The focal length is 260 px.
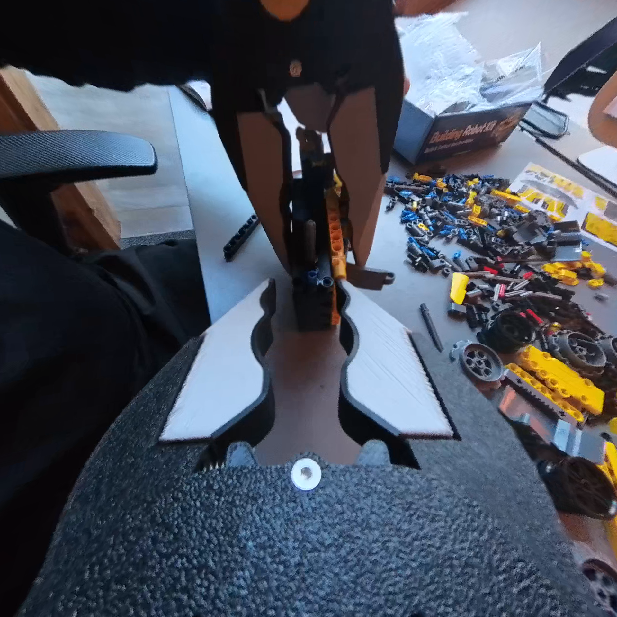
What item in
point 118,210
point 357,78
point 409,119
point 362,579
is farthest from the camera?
point 118,210

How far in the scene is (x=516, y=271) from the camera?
262mm

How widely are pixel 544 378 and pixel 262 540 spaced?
0.788 ft

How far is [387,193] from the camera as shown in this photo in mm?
315

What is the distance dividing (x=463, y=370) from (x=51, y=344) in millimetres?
279

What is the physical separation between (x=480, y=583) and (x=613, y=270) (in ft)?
1.354

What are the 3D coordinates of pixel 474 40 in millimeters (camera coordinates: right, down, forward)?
(294, -475, 459)

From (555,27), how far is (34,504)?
2.719 ft

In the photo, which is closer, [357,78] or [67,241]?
[357,78]

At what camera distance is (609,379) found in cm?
20.6

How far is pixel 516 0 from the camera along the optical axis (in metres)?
0.461

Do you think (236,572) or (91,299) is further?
(91,299)

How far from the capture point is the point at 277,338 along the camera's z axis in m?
0.197

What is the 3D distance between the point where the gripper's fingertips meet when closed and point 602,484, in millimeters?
211

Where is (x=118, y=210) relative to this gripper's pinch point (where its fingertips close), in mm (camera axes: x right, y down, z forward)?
(-865, -431, 1024)

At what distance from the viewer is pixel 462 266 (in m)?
0.257

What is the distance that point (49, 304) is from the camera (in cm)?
17.5

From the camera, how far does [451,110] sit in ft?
1.224

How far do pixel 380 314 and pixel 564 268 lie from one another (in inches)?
11.67

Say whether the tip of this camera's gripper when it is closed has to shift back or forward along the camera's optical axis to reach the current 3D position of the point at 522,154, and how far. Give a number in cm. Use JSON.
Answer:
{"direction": "forward", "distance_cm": 26.6}

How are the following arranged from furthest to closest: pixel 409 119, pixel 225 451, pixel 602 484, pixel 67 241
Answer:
pixel 67 241, pixel 409 119, pixel 602 484, pixel 225 451

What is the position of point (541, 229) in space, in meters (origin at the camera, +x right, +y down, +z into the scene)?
(0.271, -0.091, 0.300)

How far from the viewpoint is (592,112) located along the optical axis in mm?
344

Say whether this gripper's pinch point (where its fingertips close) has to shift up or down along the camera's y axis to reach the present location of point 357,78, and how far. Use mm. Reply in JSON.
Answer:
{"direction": "up", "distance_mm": 97}

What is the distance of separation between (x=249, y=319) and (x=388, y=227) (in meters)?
0.231

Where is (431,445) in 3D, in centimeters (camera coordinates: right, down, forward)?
(2.9, 3.2, 6.1)
